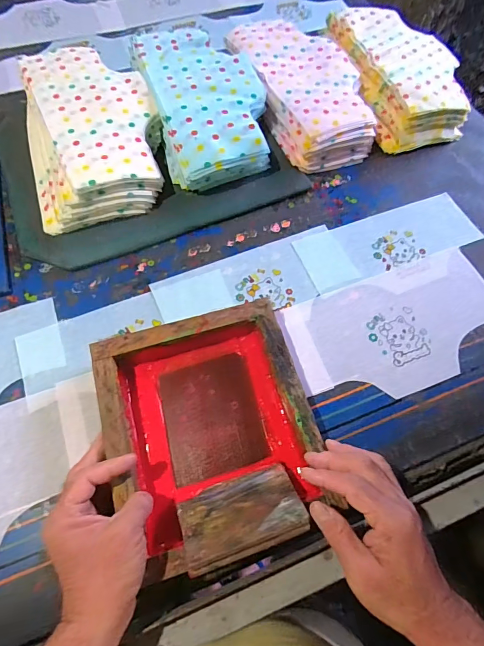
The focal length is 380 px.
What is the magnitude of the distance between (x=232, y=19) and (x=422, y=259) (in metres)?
0.739

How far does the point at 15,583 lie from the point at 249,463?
27.2 centimetres

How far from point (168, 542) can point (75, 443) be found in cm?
15.9

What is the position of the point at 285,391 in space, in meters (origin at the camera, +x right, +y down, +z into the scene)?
(0.051, 0.079, 0.445)

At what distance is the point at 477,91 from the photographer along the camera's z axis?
5.982 ft

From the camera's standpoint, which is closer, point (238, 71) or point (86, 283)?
point (86, 283)

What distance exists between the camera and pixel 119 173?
0.539 m

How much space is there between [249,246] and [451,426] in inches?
14.50

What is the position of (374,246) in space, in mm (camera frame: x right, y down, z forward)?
(204, -118, 594)

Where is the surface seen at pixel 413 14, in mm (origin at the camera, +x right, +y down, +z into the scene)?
(769, -1380, 1722)

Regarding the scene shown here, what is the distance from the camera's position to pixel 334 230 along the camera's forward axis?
0.604 m

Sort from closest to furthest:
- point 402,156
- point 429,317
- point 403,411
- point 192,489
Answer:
1. point 192,489
2. point 403,411
3. point 429,317
4. point 402,156

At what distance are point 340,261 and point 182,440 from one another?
33.9cm

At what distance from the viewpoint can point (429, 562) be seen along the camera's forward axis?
311 mm

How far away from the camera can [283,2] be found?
3.089 feet

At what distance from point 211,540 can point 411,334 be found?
0.361 metres

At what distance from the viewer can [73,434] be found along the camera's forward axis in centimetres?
45.7

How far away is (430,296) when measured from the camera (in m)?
0.549

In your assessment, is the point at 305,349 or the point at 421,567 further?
the point at 305,349

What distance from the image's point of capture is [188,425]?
18.31 inches

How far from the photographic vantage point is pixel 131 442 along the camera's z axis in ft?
1.393

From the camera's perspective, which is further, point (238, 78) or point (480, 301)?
point (238, 78)

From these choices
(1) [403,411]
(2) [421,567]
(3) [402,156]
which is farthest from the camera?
(3) [402,156]
